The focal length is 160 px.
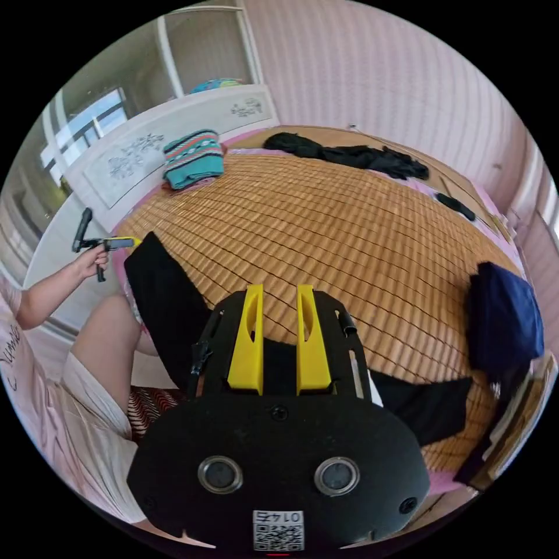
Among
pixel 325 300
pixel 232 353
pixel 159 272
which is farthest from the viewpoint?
pixel 159 272

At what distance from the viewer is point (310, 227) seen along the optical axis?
33.4cm

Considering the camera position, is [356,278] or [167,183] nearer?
[356,278]

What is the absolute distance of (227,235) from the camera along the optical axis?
0.35 meters

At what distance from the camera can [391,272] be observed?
0.26 metres

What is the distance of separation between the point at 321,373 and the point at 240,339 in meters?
0.04

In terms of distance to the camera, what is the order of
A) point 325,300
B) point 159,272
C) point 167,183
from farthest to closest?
point 167,183 → point 159,272 → point 325,300

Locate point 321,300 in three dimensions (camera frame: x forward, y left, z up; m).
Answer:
(0.098, -0.024, -0.009)

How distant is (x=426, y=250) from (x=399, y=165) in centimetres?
45.4

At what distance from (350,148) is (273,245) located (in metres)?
0.62

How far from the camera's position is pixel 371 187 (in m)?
0.41

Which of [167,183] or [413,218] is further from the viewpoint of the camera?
[167,183]

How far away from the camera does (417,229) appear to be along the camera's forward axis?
307 mm

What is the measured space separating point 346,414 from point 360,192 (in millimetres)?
507

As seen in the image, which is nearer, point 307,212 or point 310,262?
point 310,262

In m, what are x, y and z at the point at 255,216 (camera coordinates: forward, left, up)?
(0.371, 0.062, 0.165)

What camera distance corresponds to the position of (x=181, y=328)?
0.25 meters

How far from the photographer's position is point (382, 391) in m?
0.17

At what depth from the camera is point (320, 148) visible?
53.5cm

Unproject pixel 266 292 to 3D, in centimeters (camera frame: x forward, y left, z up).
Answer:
(26.9, 2.4, -1.1)

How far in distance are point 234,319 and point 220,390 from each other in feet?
0.13

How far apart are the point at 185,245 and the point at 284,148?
0.65 metres

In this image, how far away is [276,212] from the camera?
1.214ft
